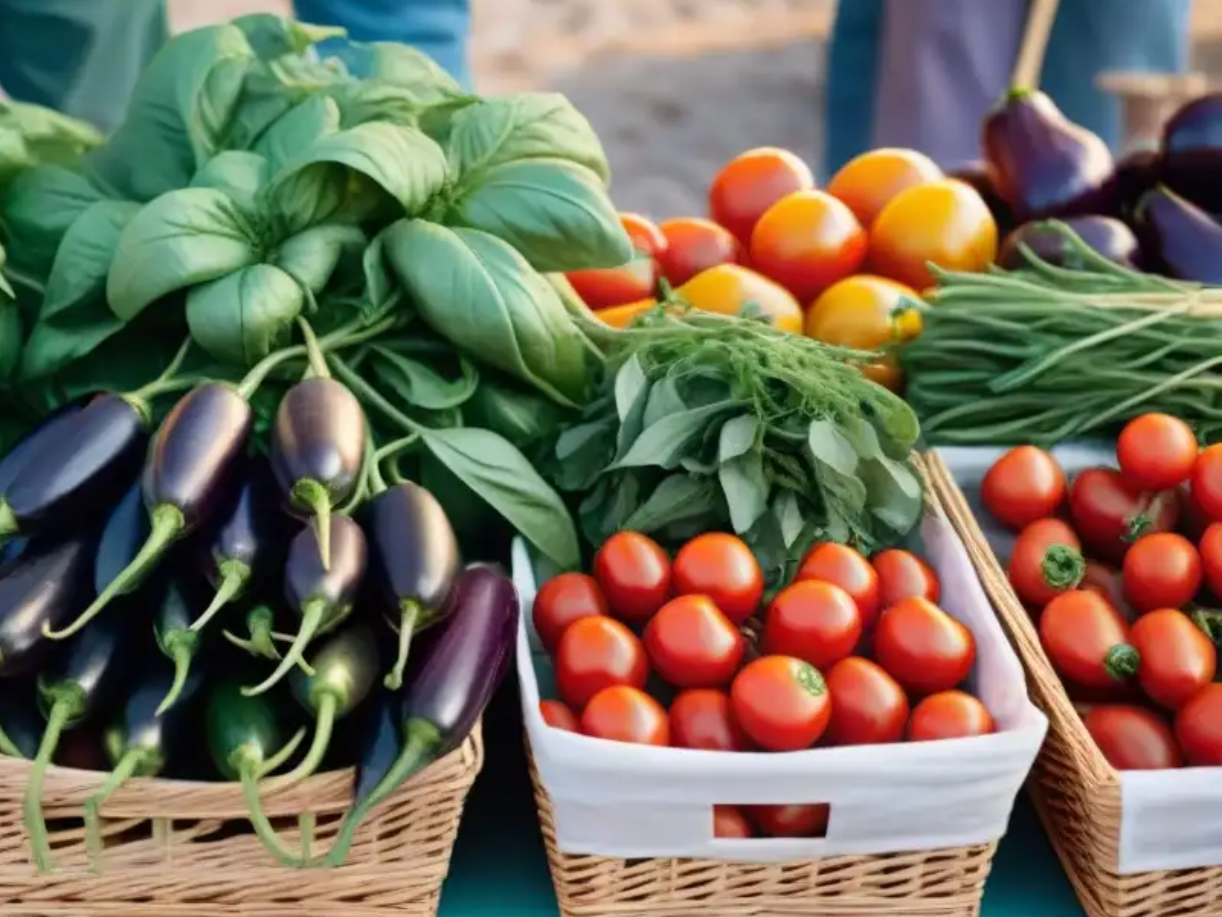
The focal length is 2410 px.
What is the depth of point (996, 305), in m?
1.682
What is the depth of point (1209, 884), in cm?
136.0
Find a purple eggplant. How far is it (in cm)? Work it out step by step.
Pixel: (182, 481)
Edge pixels: (66, 637), (235, 386)
Apparent size = sqrt((235 - 66)^2 + (637 - 386)^2) = 303 px
Real size ≈ 17.1 cm
Distance from the camera = focal length * real size / apparent size = 2410 * 17.1 / 303 = 136.0 cm
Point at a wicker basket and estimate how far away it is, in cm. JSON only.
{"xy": [205, 846], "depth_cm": 135.4}
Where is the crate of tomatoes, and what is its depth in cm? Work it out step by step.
Pixel: (772, 734)
Edge pixels: (528, 723), (1039, 743)
Apparent size = sqrt((1039 - 528)^2 + (743 - 723)^2) = 511 px
Real size ≈ 29.2 cm
Distance from the camera = focal length * real size / apparent size = 2410 * 29.2 / 511 = 137.7 cm
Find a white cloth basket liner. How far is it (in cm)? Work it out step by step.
Pixel: (839, 778)
Edge pixels: (545, 788), (1041, 737)
Apparent size = sqrt((1041 - 545)^2 + (788 - 737)^2) = 499 px
Real size ≈ 27.6 cm
Distance from the camera = focal length * real size / apparent size = 2410 * 27.6 / 499 = 133.3 cm
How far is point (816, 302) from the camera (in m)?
1.802
